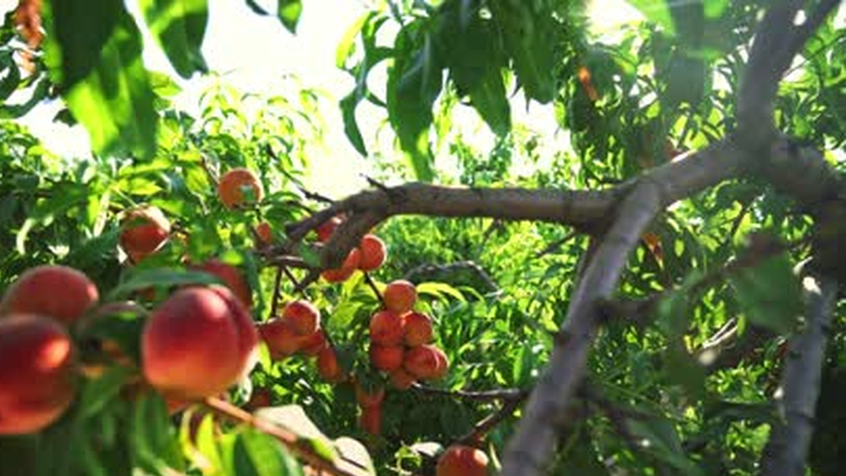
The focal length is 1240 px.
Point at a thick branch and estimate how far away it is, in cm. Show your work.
Location: (456, 205)
Opposite edges: (289, 230), (615, 197)
Size in pixels = √((615 − 289)² + (230 − 197)²) = 328 px
Physical size ≈ 34.1 cm
Depth = focal length × physical size ÷ size in pixels = 1240 × 34.1 ÷ 328 = 128.9 cm
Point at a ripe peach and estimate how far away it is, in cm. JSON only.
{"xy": [13, 374], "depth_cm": 77.1}
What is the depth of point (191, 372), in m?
0.844
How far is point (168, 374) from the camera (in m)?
0.832
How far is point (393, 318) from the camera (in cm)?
176.9
